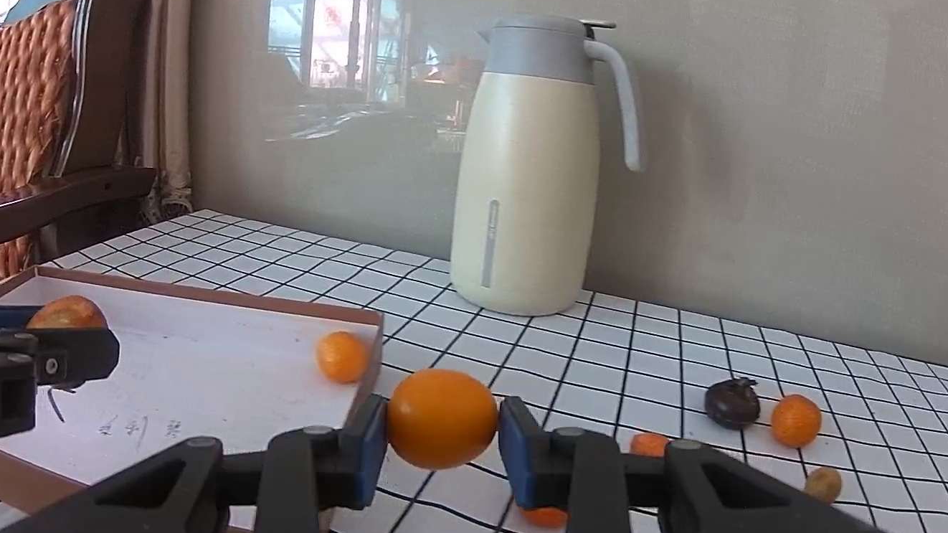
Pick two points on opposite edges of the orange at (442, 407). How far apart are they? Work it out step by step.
Physical size ≈ 2.7 cm
Opposite edges: (442, 369), (442, 468)
Size in the image = 468 − 369 = 99 px
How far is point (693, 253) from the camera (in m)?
0.55
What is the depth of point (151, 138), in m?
0.74
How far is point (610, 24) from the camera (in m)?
0.42
